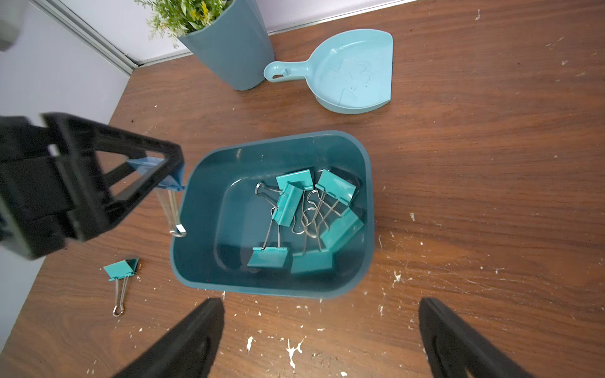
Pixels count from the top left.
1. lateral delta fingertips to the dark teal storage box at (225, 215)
13.2 cm to the left
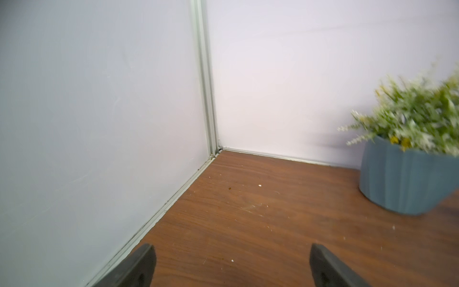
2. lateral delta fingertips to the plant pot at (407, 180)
28.1 cm to the right
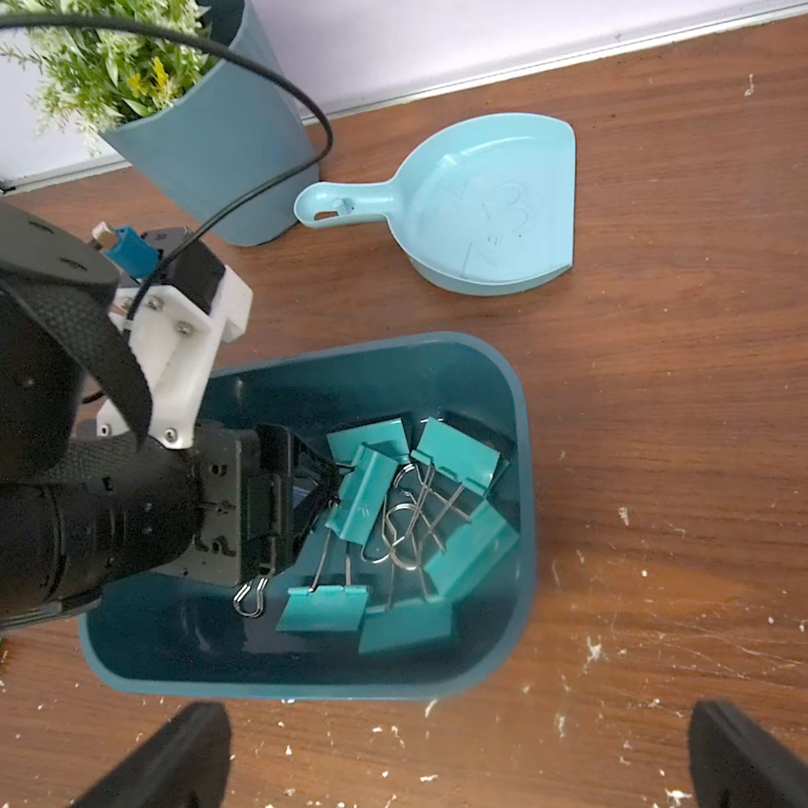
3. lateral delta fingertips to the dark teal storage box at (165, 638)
16.0 cm to the left
